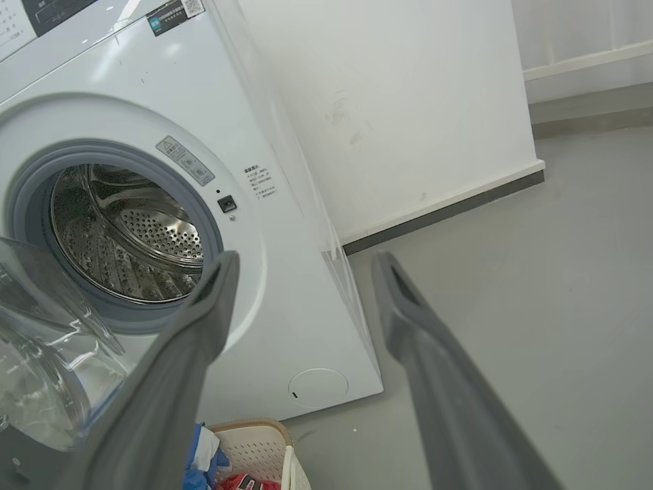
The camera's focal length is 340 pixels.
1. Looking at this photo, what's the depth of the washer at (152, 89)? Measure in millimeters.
That's 394 mm.
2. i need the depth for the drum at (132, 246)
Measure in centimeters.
I'd estimate 89.3 cm.
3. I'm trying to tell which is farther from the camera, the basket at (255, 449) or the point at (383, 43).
That would be the point at (383, 43).
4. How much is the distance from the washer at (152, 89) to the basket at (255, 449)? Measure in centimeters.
Around 58.5 cm.
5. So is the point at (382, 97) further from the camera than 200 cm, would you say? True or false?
False
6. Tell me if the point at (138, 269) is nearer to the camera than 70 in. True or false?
True
